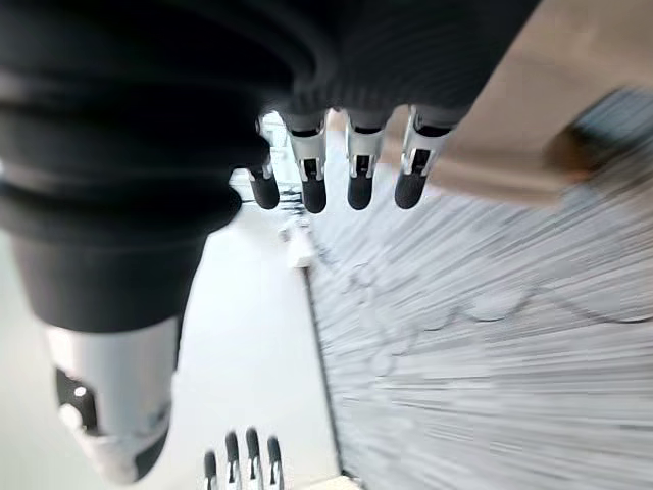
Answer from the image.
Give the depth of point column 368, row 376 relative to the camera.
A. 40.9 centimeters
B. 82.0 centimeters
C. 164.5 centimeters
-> C
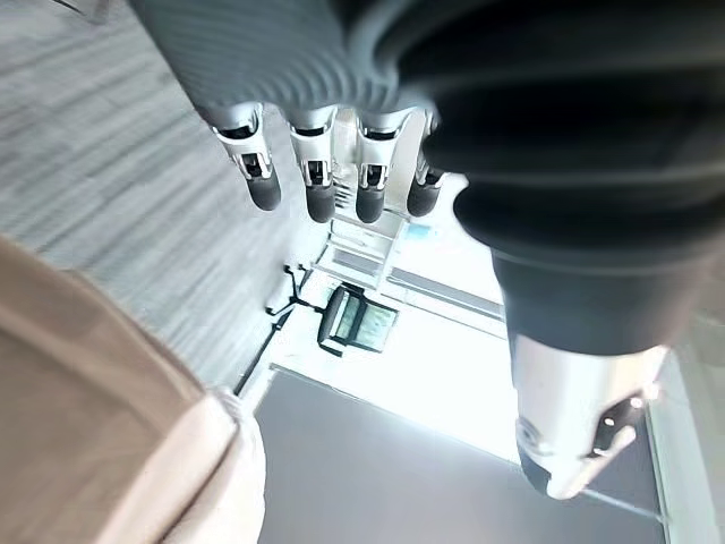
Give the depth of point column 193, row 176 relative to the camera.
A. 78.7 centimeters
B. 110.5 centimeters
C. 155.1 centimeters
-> B
